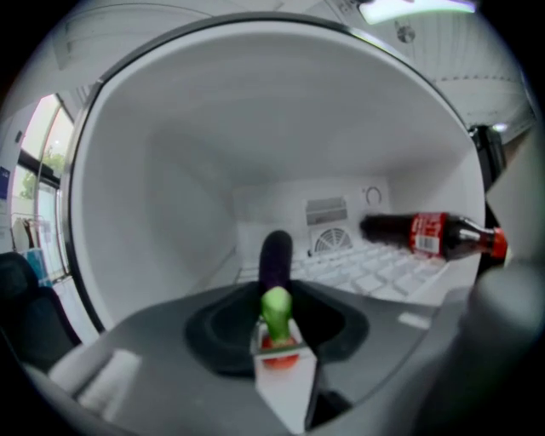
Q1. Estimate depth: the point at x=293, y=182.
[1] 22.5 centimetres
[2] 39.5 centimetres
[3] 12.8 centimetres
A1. [1]

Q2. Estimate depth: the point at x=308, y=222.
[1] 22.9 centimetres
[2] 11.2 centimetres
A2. [1]

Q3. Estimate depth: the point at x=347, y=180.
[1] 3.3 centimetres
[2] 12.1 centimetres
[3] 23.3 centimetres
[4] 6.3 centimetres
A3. [3]

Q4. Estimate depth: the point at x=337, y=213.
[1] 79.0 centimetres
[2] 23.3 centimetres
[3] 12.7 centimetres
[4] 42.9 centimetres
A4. [2]

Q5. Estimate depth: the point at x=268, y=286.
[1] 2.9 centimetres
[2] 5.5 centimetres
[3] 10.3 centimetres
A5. [3]

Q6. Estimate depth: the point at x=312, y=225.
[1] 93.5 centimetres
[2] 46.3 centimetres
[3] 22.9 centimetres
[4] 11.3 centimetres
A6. [3]

